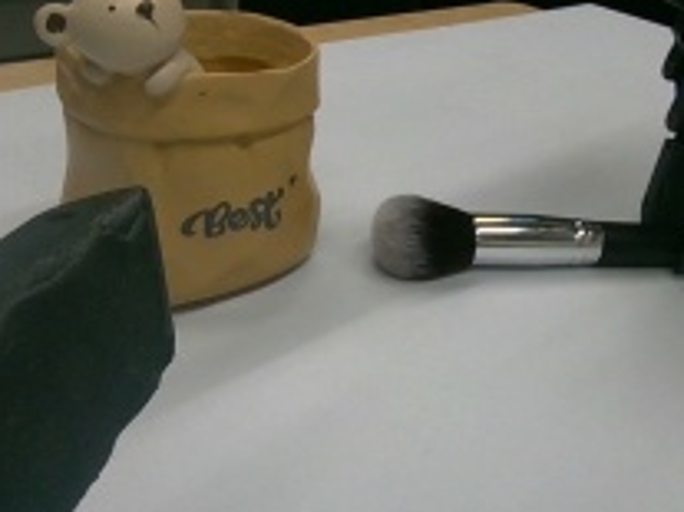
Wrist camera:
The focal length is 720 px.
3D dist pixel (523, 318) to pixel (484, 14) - 52.3 cm
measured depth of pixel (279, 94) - 22.1 cm
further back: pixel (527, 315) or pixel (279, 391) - pixel (527, 315)
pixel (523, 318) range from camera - 24.5 cm
